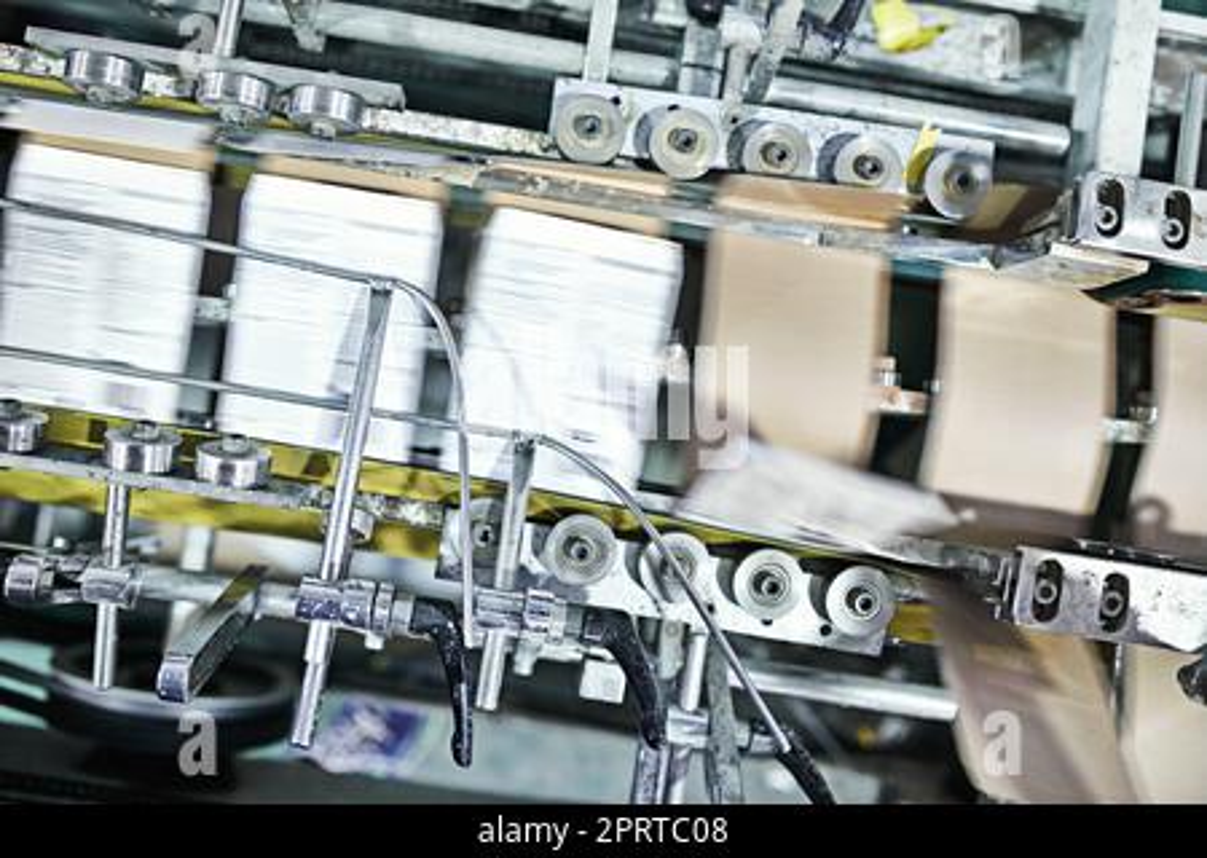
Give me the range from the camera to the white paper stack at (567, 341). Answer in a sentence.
The depth is 0.912 m.
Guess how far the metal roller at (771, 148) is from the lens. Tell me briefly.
Close to 0.900 m.
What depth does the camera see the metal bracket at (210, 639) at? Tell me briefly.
0.843 m.
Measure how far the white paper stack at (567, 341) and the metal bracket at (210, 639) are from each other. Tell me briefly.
approx 0.232 m
